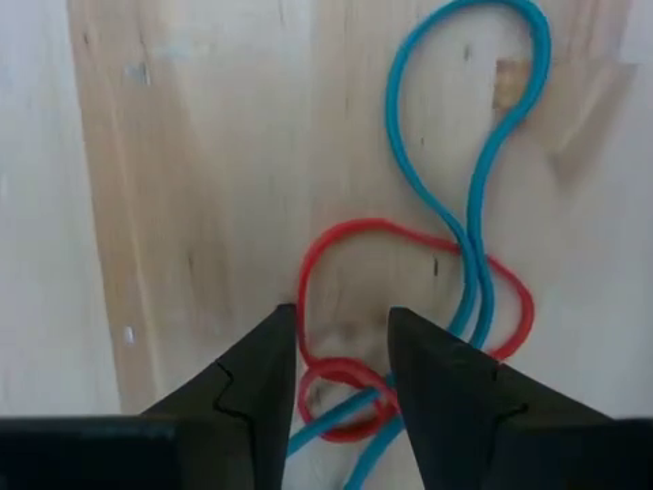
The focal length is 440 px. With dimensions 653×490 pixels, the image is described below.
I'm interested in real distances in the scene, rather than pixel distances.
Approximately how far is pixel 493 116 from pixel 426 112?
0.054 ft

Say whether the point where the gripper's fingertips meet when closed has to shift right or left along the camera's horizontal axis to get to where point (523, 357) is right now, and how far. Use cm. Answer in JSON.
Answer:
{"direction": "right", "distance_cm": 5.0}

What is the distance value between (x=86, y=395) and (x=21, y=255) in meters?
0.035

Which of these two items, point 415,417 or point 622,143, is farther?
point 622,143

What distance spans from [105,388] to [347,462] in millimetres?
66

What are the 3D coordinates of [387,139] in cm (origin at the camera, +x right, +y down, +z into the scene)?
(1.3, -2.3, 9.7)

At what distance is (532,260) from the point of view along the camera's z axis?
0.380ft

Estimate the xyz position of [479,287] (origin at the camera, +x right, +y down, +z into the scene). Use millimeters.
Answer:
(38, 11, 112)

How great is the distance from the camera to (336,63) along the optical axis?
0.294 feet

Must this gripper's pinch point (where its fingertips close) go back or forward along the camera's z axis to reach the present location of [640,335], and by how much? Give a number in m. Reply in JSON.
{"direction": "forward", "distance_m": 0.024}

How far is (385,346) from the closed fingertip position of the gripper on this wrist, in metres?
0.012

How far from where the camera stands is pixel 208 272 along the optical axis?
95 mm

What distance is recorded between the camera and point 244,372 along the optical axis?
7.0cm

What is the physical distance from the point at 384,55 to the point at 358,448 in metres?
0.098

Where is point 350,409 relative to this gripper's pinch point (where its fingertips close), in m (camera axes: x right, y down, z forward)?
(0.002, 0.021, 0.001)

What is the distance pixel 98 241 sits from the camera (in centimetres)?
8.7

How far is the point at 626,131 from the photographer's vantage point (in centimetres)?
11.2

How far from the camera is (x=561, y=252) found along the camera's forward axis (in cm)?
11.7

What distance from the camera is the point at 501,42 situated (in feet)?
0.318

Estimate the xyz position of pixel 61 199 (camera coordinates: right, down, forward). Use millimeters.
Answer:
(-52, -9, 83)

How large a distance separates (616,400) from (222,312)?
125mm

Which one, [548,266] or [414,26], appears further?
[548,266]

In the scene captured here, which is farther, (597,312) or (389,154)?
(597,312)

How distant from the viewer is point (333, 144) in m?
0.094

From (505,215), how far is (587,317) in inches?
1.71
